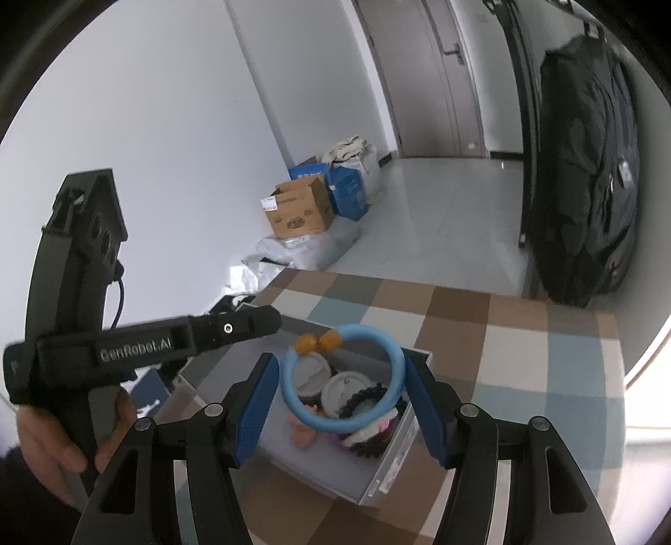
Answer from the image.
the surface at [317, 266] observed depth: 107.9 cm
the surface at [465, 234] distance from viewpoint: 105.3 cm
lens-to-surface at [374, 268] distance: 104.5 cm
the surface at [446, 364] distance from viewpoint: 20.2 cm
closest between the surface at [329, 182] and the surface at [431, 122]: The surface at [329, 182]
